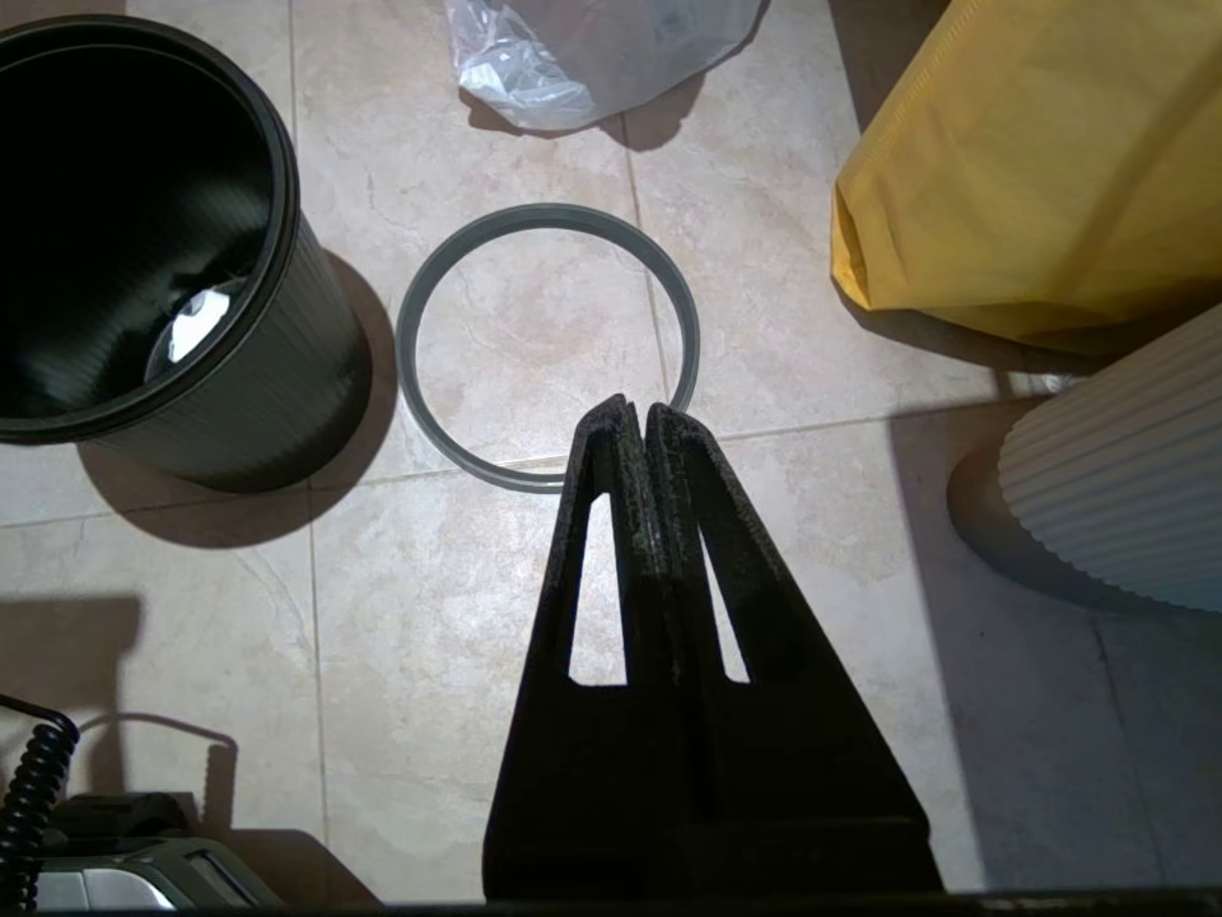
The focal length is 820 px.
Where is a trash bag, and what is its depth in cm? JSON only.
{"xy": [564, 61], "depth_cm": 70.5}
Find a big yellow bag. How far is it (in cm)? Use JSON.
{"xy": [1124, 148], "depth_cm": 43.5}
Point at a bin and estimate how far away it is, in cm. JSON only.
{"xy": [66, 218], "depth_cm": 56.8}
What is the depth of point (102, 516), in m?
0.670
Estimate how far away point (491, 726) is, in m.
0.625
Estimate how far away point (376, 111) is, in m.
0.749
